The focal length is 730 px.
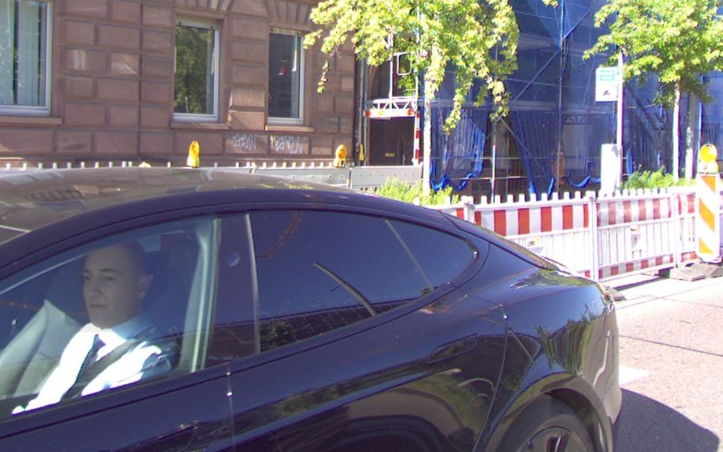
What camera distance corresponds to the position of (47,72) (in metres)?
11.3

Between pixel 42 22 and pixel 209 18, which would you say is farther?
pixel 209 18

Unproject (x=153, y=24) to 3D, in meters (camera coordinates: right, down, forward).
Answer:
(-3.65, -3.38, 12.29)

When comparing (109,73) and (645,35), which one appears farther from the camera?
(645,35)

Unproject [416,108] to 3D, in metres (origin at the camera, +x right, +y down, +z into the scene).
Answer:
(1.06, -2.26, 14.70)

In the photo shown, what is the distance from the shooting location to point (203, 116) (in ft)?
44.2

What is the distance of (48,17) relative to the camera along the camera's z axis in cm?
1120

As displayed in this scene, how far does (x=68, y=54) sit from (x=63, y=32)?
1.11 feet

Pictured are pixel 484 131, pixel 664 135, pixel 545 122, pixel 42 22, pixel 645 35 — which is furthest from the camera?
pixel 664 135

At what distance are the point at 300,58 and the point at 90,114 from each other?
5.09 meters

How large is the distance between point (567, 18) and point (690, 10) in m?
3.02

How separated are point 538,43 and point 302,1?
6414 millimetres

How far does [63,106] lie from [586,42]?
1320cm

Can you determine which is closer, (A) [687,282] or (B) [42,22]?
(A) [687,282]

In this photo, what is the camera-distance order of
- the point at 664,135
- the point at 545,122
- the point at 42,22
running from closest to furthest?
the point at 42,22, the point at 545,122, the point at 664,135

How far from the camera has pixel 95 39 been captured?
11.5 meters

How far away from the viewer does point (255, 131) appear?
1401 cm

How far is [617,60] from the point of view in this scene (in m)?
18.9

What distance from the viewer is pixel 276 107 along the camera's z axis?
17.7m

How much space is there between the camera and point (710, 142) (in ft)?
78.9

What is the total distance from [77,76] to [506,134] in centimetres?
1178

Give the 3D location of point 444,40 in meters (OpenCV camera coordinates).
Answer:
(1.29, -2.82, 11.54)

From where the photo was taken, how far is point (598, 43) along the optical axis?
59.8ft
